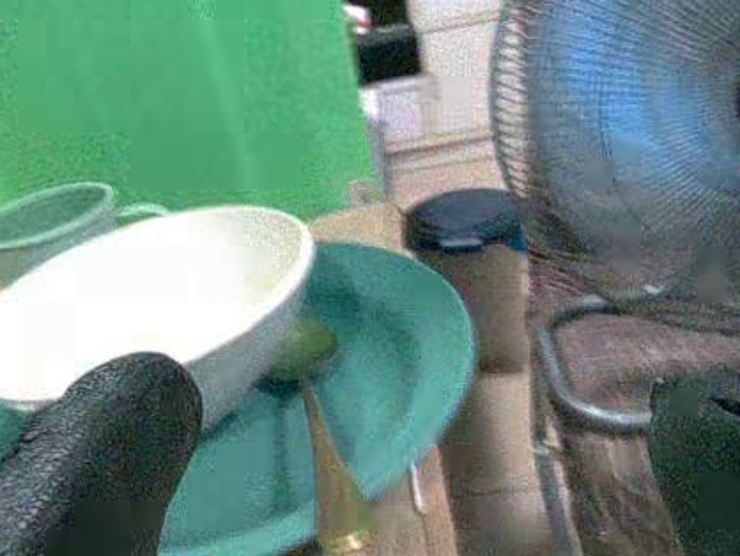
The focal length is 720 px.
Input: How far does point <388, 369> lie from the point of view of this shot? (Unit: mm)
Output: 299 millimeters
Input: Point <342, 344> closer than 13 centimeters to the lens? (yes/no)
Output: No
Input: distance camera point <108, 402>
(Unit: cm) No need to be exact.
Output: 8 centimeters
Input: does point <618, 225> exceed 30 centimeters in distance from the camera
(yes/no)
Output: Yes
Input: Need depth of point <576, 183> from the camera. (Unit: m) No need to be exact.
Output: 0.62 meters
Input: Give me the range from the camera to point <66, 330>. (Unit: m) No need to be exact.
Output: 0.31 meters
